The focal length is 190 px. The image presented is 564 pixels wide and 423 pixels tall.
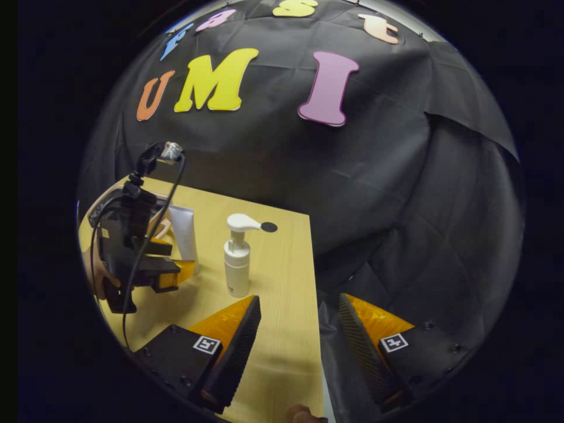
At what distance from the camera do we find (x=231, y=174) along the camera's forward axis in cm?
68.0

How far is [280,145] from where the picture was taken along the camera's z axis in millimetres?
598

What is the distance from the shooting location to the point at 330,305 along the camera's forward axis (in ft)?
3.256

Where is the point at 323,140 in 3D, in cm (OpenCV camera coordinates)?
(13.4, -27.3, 57.0)

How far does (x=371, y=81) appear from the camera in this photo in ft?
1.421

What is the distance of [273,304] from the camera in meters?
0.353

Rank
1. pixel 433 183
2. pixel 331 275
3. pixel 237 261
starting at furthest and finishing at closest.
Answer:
pixel 331 275, pixel 433 183, pixel 237 261

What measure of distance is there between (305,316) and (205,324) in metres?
0.317

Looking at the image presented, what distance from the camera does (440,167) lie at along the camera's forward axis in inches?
18.63

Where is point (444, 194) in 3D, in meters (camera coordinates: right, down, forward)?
(0.556, -0.074, 0.456)

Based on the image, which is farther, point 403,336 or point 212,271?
point 212,271

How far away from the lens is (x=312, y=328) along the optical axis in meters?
0.311

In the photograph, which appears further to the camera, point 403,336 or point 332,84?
point 332,84

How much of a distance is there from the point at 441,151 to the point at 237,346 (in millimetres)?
796

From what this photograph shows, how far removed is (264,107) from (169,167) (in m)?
0.520

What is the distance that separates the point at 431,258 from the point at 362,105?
0.653 metres

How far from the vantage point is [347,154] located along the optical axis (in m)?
0.592

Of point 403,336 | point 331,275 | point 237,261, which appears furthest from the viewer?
point 331,275

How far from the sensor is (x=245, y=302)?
0.127 meters

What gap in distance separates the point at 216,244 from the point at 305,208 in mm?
381

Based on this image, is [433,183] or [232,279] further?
[433,183]

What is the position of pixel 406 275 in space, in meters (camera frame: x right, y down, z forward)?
(0.484, 0.290, 0.571)

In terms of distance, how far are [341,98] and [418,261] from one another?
70.9 centimetres
